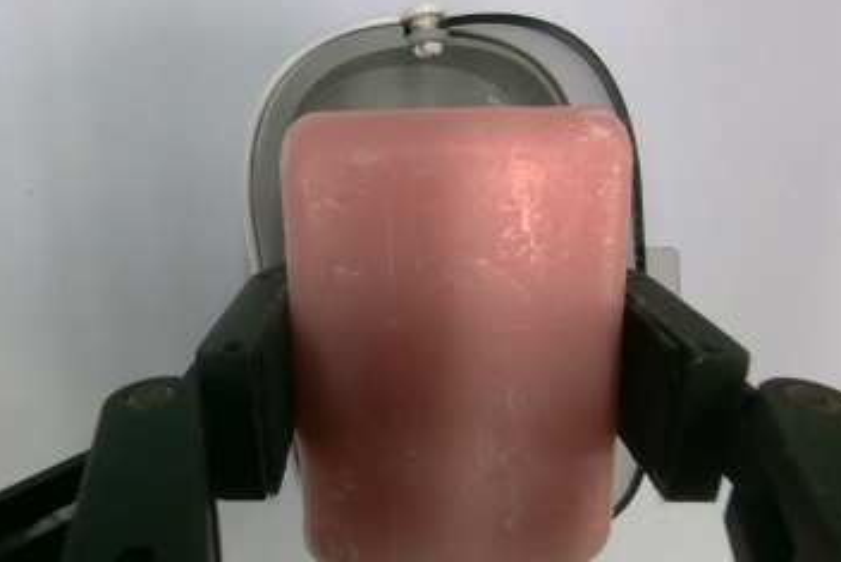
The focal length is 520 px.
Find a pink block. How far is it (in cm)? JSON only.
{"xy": [457, 206], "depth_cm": 7.3}
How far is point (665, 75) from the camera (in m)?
0.169
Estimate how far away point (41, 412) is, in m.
0.164
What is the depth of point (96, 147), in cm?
15.6
